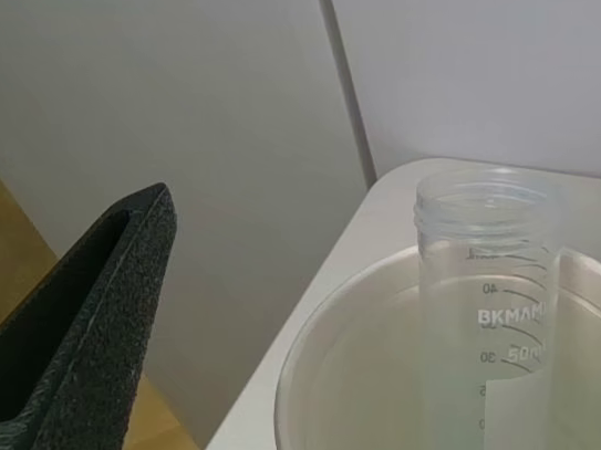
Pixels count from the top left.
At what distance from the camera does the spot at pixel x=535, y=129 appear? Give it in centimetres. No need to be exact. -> About 31cm.
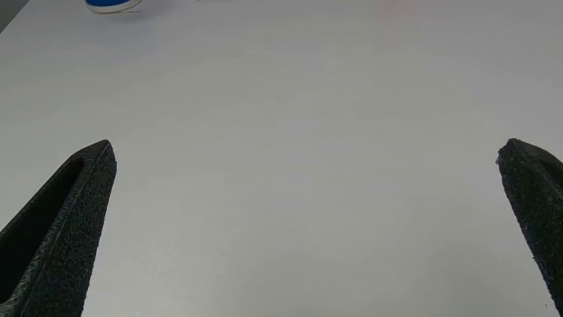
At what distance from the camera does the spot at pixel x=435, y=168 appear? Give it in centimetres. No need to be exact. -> About 31cm.
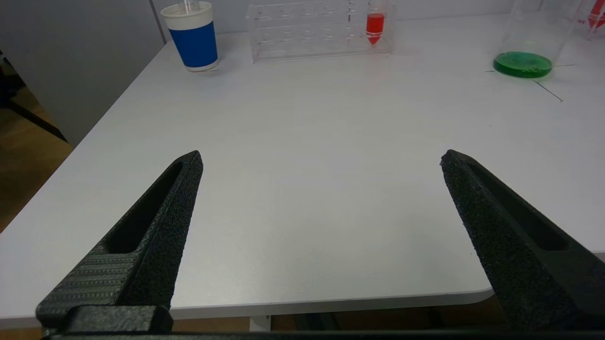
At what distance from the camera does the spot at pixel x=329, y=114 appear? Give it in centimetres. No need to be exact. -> About 39cm.
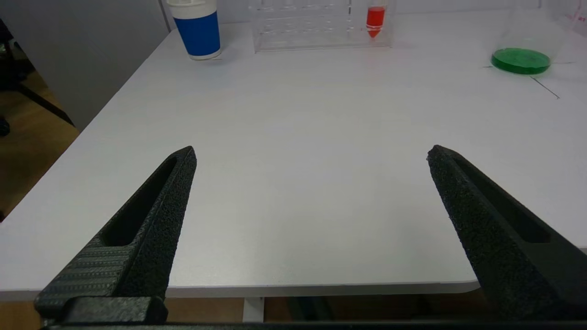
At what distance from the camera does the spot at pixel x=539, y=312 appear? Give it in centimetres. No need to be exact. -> About 7cm.
